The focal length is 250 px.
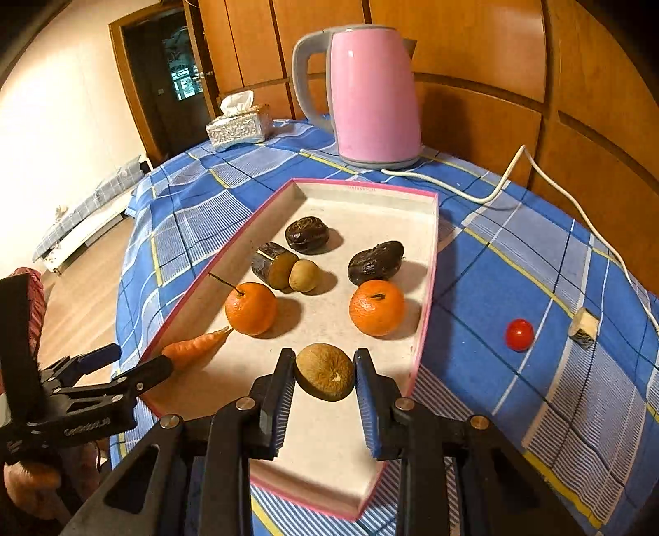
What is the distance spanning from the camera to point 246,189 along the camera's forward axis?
0.391 m

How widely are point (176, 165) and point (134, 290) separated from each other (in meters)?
0.535

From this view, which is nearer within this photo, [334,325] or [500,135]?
[334,325]

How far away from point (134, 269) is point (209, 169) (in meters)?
0.302

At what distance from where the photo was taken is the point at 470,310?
0.192m

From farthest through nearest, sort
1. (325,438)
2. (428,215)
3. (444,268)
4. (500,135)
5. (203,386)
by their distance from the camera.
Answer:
(500,135)
(428,215)
(444,268)
(203,386)
(325,438)

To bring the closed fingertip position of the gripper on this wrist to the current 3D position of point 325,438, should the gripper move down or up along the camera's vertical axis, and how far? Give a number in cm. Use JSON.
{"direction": "down", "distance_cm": 5.8}

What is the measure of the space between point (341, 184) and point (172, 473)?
309mm

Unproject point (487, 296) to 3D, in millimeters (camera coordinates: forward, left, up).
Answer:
(198, -149, -7)

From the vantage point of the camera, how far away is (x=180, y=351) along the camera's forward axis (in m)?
0.172

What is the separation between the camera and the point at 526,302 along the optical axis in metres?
0.188

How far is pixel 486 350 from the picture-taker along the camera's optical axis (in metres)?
0.167

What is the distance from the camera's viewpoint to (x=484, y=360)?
16.3 cm

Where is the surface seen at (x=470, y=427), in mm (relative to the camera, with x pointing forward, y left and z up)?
(61, -45, -43)

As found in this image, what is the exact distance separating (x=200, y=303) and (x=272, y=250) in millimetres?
83

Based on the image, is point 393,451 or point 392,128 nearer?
point 393,451

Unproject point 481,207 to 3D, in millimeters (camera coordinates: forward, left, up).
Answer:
(281, -211, 109)

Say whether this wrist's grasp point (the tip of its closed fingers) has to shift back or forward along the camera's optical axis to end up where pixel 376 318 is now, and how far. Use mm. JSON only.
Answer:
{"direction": "forward", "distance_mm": 32}

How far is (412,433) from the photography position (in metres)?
0.062

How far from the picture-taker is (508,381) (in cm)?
14.8

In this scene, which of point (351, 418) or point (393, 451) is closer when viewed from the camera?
point (393, 451)

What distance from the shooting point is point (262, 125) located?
0.570 m

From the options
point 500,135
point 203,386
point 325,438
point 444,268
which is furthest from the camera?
point 500,135

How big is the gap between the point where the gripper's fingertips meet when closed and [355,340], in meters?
0.058

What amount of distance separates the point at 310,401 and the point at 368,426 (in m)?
0.094

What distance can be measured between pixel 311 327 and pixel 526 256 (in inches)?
9.84

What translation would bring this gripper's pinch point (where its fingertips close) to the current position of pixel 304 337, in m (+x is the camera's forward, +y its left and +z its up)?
(0.060, 0.016, -0.001)
